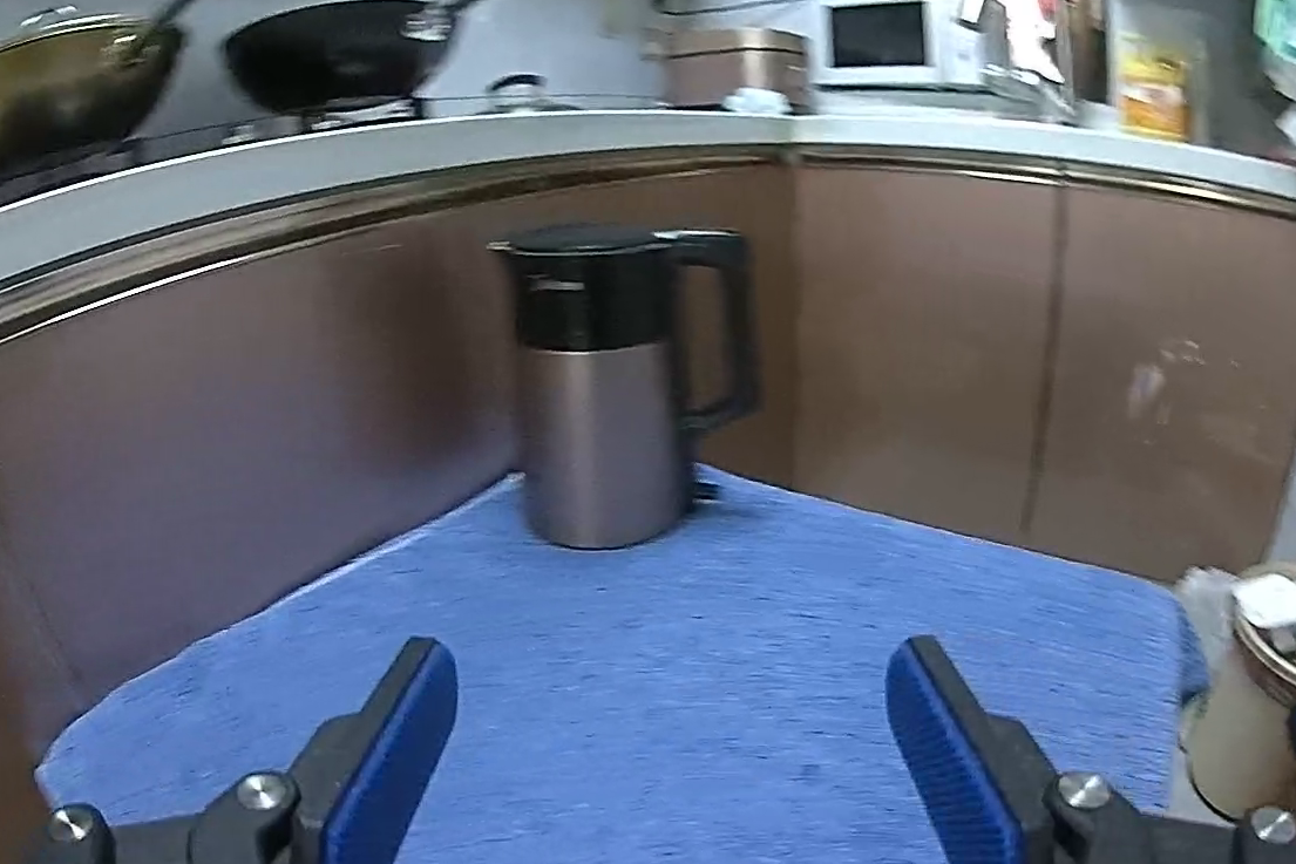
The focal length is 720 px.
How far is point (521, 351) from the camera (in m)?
0.535
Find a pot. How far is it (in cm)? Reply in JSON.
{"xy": [106, 89], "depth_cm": 43.6}
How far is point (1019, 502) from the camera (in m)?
1.124
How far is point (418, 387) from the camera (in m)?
0.593
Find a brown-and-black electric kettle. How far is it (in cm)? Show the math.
Position in the image: (608, 422)
Edge pixels: (617, 226), (658, 533)
Size in the image = √((658 - 617)² + (533 - 226)²) = 310 px
Actual size ≈ 24.1 cm
Depth = focal length × actual size / size in the image = 720 × 24.1 / 310 = 56.0 cm
